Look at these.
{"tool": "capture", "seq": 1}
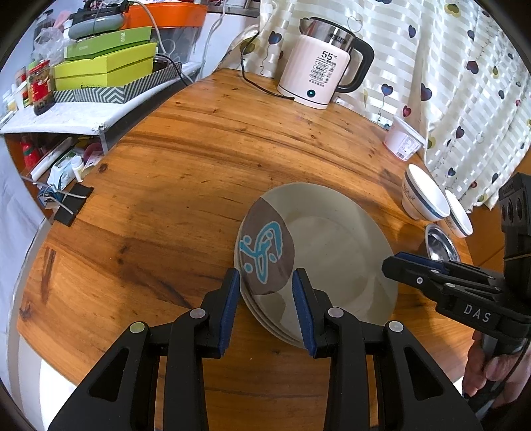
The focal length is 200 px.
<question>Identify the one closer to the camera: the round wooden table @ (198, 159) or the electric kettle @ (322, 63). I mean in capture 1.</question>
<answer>The round wooden table.</answer>
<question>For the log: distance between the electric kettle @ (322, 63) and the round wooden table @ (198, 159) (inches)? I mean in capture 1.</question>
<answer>14.9 in.</answer>
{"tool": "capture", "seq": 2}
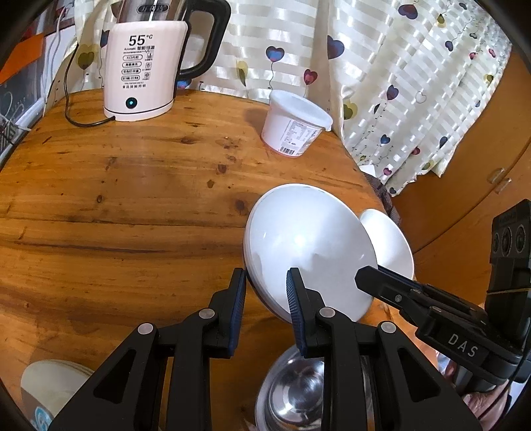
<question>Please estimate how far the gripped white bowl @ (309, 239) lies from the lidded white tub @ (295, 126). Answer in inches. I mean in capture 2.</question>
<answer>7.9 in.</answer>
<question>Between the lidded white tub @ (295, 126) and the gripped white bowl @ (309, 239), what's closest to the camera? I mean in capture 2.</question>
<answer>The gripped white bowl.</answer>
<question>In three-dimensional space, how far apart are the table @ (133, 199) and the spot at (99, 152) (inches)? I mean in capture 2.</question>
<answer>4.5 in.</answer>
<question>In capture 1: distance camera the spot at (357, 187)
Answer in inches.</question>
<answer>11.1 in.</answer>
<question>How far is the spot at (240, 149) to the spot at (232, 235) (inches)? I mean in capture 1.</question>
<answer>5.1 in.</answer>
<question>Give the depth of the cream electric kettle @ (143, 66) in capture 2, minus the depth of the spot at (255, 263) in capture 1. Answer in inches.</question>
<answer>2.5 in.</answer>
